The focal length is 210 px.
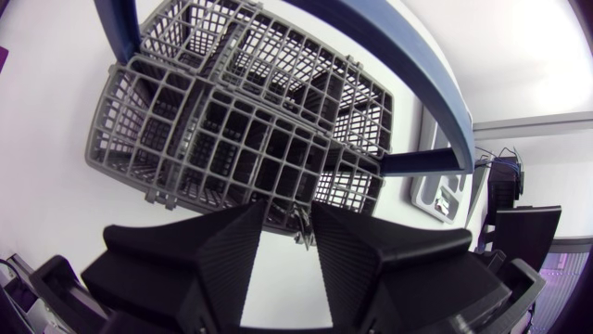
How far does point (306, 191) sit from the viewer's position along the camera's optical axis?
5.76 inches

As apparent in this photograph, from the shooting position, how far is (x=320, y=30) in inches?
11.98

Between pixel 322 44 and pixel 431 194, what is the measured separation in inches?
16.35

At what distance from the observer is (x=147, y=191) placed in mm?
99

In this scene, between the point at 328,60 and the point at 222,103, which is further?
the point at 328,60

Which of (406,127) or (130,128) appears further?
(406,127)

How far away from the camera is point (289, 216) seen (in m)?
0.137

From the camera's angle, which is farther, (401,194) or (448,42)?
(448,42)

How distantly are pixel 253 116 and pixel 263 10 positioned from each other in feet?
0.279

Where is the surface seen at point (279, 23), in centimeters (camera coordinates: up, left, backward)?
(9.6, 0.6, -13.8)

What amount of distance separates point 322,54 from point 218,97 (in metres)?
0.094

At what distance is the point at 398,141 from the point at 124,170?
0.416 metres

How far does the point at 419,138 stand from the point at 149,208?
505 millimetres

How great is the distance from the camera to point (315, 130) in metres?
0.144

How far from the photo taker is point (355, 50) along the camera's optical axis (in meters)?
0.334

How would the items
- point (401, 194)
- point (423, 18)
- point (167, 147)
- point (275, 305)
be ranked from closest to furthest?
1. point (167, 147)
2. point (275, 305)
3. point (401, 194)
4. point (423, 18)

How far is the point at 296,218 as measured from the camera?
0.452 feet

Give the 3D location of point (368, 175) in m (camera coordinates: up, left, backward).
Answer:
(-0.020, -0.066, -0.163)

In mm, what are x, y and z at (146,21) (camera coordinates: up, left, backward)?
(85, 92, -95)

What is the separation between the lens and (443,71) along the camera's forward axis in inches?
2.03

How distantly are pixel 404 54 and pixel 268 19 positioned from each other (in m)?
0.129

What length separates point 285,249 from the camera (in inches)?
10.23

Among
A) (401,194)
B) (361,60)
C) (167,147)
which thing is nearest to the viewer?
(167,147)
